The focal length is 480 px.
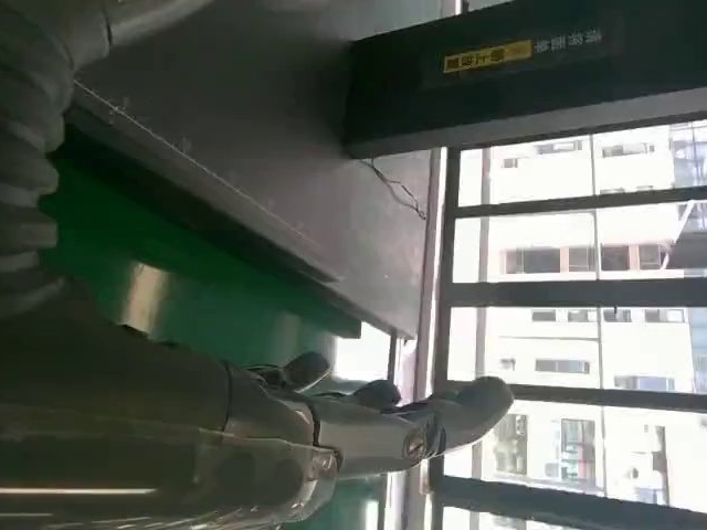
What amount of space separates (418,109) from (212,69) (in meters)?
0.226

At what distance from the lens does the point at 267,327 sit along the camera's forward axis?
1.746 ft

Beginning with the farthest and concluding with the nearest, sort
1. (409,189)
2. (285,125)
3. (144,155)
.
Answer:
(409,189) > (285,125) > (144,155)

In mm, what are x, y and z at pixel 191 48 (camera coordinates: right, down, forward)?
(-113, -153, 343)

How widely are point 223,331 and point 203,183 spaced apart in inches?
6.48

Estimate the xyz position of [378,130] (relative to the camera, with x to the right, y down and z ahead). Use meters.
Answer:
(0.028, -0.147, 0.524)

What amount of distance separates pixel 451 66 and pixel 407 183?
0.994 feet

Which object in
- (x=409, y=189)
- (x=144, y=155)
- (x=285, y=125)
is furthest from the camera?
(x=409, y=189)

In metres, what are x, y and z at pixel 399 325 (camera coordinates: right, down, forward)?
(0.077, 0.100, 0.794)

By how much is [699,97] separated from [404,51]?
0.295 metres

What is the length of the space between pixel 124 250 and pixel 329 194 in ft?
0.765

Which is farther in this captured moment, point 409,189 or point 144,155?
point 409,189

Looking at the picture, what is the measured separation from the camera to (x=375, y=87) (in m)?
0.541

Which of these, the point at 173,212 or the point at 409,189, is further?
the point at 409,189

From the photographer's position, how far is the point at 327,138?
52.7 cm

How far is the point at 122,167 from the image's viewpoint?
317 millimetres

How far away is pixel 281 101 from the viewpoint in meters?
0.443

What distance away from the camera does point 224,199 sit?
1.247 feet

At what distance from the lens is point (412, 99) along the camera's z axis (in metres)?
0.513

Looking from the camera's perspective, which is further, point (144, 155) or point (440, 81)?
point (440, 81)

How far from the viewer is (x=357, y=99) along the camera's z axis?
0.550 m

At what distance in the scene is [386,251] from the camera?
0.717m

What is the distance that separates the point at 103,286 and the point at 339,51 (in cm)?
36.3
